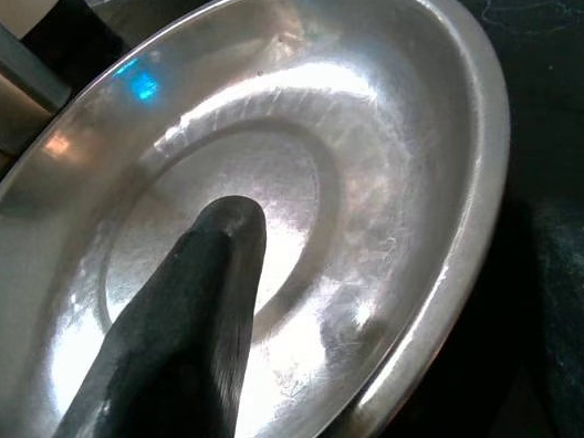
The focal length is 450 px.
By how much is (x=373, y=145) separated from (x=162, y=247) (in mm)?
88

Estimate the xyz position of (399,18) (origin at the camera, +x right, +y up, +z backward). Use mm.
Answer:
(32, 59, -126)

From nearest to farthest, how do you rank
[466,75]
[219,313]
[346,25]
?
1. [219,313]
2. [466,75]
3. [346,25]

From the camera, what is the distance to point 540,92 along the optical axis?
13.7 centimetres

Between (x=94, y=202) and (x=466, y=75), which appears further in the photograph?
(x=94, y=202)

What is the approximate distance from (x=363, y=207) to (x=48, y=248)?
14.2cm

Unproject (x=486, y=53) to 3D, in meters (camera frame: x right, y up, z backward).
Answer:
(0.044, 0.037, -0.096)

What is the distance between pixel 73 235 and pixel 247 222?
0.462 feet

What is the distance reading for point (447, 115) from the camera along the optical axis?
11.0cm

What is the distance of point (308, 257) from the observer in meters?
0.131

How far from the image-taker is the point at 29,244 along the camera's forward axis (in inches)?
7.50

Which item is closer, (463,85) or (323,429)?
(323,429)

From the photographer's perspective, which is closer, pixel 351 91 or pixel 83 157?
pixel 351 91

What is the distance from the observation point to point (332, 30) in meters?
0.156

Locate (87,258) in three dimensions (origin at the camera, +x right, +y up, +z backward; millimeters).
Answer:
(-84, -16, -186)

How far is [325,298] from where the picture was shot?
120 mm

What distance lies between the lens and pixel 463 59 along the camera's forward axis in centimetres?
9.6

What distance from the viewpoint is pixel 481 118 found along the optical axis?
0.293 ft

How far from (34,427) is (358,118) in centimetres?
14.5

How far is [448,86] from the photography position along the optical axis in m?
0.108

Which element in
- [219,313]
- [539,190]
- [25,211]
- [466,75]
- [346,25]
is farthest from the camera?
[25,211]

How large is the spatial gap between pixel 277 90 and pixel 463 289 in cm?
13.0

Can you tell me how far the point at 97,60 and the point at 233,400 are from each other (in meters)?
0.292
